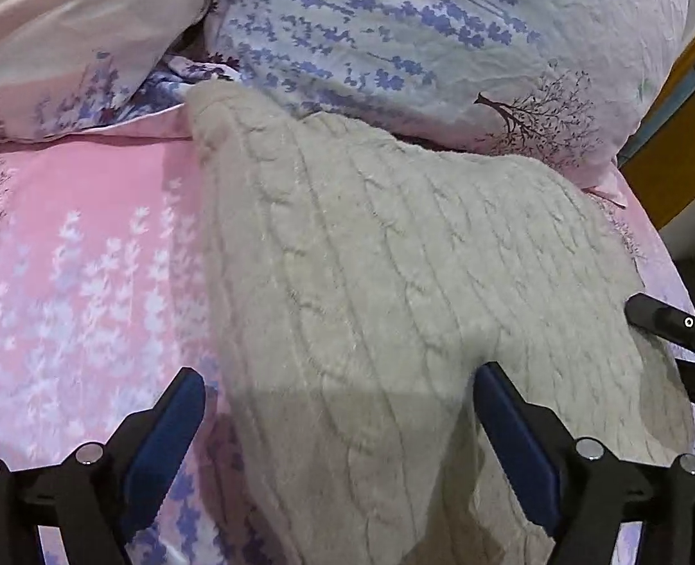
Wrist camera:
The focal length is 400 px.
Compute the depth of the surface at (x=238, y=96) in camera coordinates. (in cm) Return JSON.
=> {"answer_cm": 14.5}
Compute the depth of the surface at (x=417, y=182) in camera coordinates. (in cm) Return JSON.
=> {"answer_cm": 14.9}
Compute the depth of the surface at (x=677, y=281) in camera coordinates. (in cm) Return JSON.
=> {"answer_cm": 39.0}
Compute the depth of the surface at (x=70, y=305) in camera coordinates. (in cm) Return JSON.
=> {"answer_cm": 11.9}
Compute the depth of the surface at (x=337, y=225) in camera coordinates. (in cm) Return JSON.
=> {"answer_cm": 12.0}
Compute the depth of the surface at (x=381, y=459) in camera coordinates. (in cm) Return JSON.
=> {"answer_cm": 9.4}
